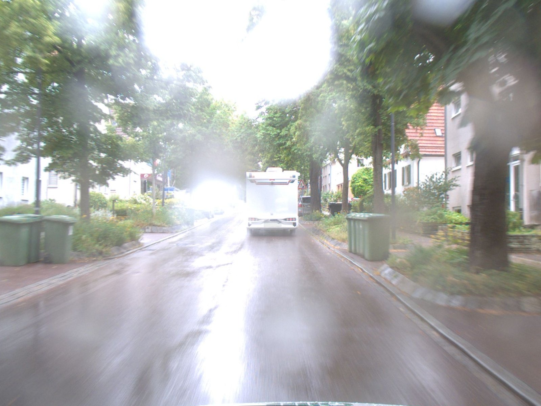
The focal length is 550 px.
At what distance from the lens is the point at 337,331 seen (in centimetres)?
641

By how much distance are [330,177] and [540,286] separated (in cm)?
6118

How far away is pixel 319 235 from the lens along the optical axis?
75.5ft

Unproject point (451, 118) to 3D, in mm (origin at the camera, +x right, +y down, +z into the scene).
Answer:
(9827, -4362, 29473)

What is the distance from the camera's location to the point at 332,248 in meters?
17.1

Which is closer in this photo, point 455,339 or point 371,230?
point 455,339

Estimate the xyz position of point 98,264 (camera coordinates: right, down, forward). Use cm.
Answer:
(-409, 140, 1309)

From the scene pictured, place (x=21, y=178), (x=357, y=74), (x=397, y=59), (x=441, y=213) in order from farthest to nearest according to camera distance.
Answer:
(x=21, y=178), (x=441, y=213), (x=357, y=74), (x=397, y=59)

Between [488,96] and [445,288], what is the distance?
113 inches

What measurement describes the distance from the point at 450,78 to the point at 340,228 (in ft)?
42.4

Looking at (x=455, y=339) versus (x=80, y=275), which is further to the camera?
(x=80, y=275)

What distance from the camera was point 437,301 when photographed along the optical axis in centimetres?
781

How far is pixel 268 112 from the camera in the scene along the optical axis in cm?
3606

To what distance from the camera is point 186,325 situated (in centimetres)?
679

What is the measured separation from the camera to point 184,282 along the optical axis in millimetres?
10091

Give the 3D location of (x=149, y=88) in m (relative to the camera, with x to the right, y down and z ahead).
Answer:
(-3.73, -3.36, 16.90)

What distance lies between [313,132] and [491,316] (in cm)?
1980

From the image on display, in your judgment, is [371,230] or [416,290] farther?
[371,230]

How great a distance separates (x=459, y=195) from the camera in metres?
28.2

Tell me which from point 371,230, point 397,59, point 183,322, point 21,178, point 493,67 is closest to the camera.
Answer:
point 183,322

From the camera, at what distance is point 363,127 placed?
61.9 ft

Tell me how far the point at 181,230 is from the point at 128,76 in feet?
42.1

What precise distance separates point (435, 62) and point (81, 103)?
10785 mm
